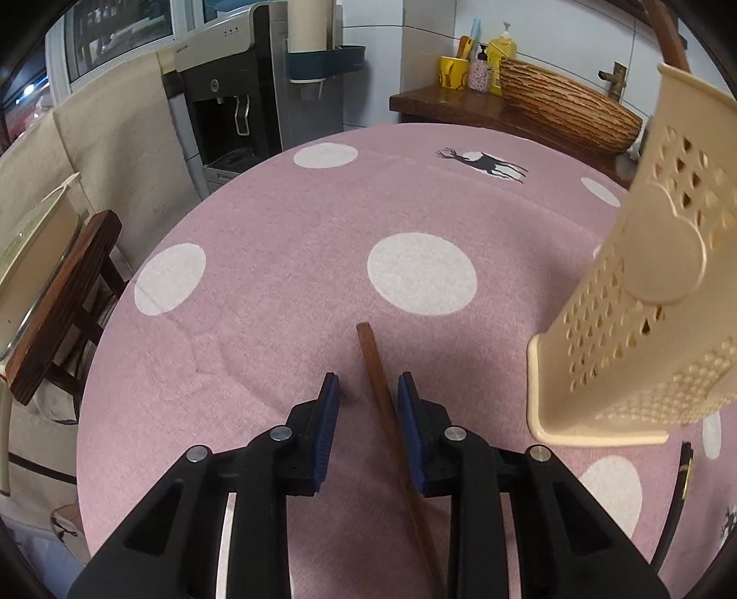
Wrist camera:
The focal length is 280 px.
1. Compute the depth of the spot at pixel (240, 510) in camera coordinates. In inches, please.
1.8 in
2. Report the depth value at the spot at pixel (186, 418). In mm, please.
114 mm
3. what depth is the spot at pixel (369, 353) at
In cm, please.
13.8 cm
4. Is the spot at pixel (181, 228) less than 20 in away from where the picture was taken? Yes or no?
yes
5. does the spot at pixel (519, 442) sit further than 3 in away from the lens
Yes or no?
yes
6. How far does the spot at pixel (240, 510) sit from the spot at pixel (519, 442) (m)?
0.120 m
